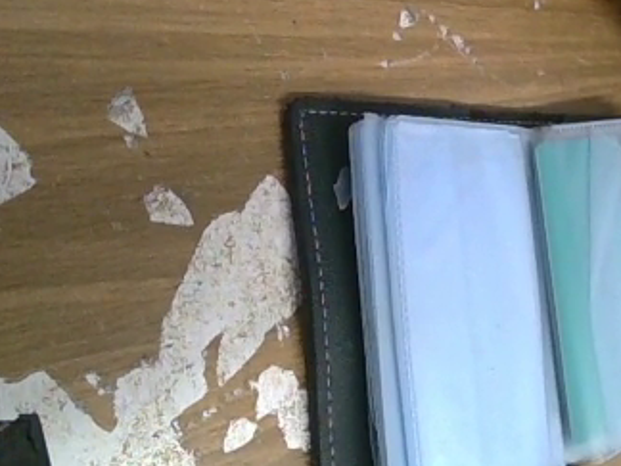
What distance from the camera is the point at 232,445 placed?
15.3cm

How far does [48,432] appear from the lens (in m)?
0.132

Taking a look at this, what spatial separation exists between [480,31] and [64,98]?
121mm

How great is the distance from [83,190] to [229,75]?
40 millimetres

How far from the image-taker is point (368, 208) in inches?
6.44

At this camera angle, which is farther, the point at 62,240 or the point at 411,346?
the point at 411,346

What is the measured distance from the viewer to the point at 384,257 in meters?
0.165

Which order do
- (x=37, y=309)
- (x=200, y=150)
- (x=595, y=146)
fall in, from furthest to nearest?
(x=595, y=146), (x=200, y=150), (x=37, y=309)

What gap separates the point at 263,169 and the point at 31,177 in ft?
0.157

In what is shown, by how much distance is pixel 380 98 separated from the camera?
0.599ft

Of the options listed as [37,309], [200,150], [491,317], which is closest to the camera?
[37,309]

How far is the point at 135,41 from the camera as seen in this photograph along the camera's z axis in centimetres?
14.5

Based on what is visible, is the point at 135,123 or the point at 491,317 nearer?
the point at 135,123

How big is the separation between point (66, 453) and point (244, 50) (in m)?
0.086

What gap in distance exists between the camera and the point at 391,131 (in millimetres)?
167

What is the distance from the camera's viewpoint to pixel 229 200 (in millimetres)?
156

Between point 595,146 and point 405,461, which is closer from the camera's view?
point 405,461

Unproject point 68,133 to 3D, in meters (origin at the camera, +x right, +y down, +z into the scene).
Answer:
(-0.043, -0.018, 0.136)

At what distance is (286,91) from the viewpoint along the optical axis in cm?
16.6

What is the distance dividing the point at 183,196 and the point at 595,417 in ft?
0.432

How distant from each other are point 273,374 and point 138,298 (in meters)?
0.034

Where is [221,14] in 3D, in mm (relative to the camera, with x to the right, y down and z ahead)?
(-19, -46, 157)

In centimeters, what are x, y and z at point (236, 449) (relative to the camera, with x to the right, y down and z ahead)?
(-1.4, 4.3, 15.3)
